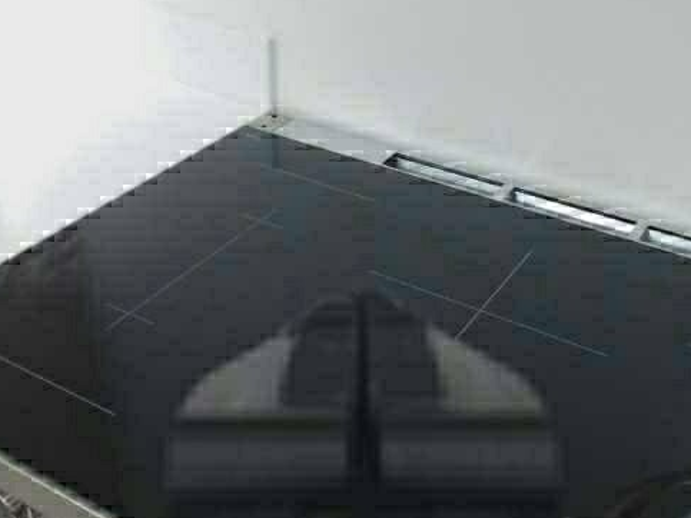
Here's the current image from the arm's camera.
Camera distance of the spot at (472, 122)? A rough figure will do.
The z-distance from the camera to the spot at (472, 122) is 100 cm.
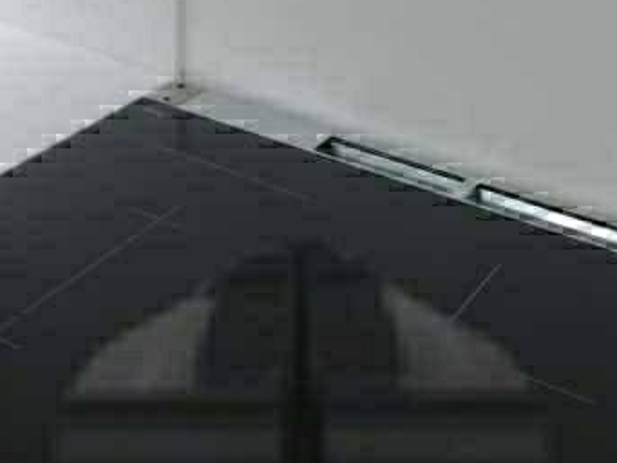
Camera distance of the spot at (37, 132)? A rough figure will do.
The z-distance from the camera to the spot at (37, 132) is 107 cm.
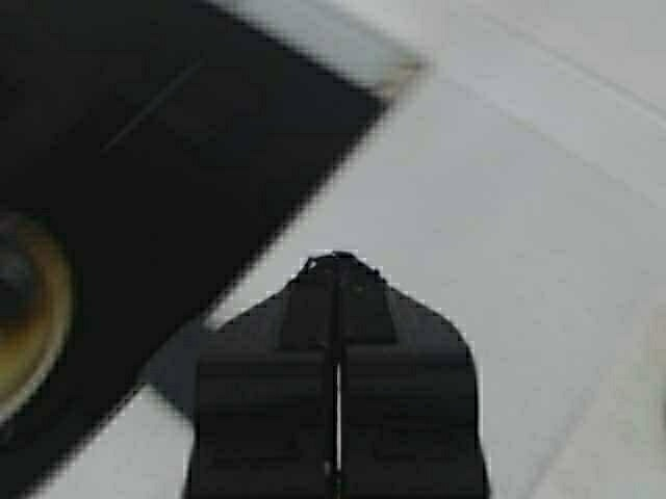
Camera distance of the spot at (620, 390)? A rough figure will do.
The z-distance from the camera to the spot at (620, 390) is 53 cm.
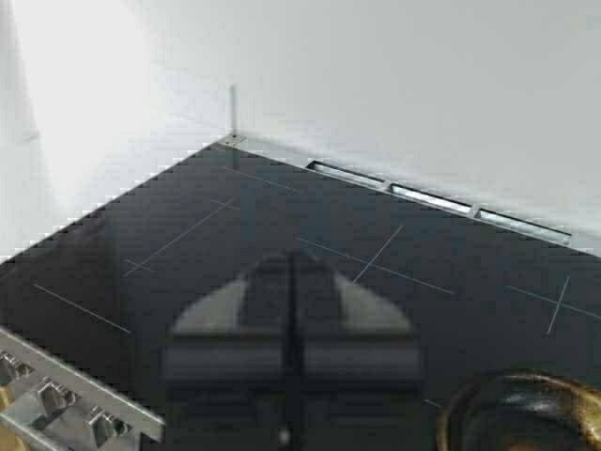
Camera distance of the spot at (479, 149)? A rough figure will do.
The z-distance from the camera to the spot at (479, 149) is 90 cm.
